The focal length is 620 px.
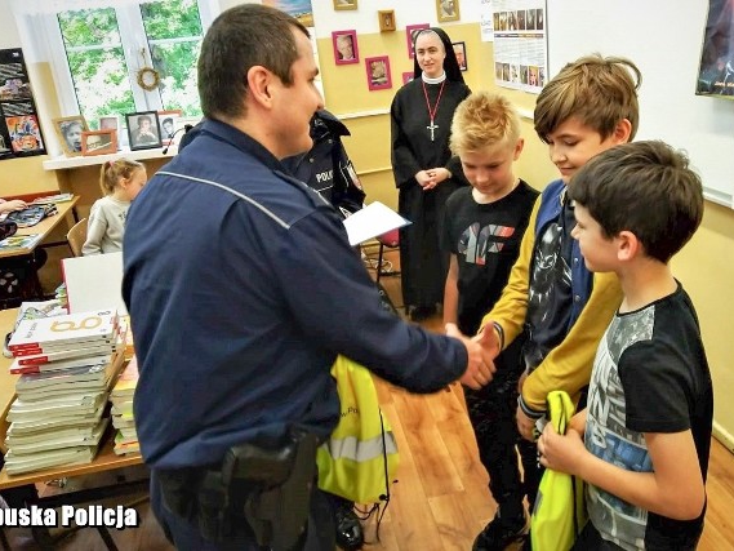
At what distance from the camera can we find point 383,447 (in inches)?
59.1

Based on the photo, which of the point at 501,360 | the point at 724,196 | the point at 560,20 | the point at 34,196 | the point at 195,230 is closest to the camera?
the point at 195,230

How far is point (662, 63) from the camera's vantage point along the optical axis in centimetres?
225

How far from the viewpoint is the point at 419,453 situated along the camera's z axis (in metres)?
2.52

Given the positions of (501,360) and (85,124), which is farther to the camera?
(85,124)

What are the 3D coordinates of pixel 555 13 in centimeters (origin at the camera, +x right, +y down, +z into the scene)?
(91, -127, 303)

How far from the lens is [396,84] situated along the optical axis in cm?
449

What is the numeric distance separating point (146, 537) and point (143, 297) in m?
1.53

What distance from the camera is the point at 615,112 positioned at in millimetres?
1224

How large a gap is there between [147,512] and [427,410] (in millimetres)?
1235

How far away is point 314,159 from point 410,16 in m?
2.28

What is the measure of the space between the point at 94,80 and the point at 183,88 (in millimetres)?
650

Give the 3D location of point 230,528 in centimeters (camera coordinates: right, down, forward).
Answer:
(-25, 45, 111)

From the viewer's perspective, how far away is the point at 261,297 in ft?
3.24

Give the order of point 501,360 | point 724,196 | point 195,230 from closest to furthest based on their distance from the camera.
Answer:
point 195,230
point 501,360
point 724,196

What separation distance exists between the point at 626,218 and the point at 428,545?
1.43 meters

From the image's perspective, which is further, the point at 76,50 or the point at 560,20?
the point at 76,50

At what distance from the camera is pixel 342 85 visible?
4.41 m

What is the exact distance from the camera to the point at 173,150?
4.56m

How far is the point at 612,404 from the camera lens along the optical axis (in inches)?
40.5

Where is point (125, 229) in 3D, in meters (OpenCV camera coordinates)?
(-0.44, -0.08, 1.13)

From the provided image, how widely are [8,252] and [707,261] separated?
3.36 m
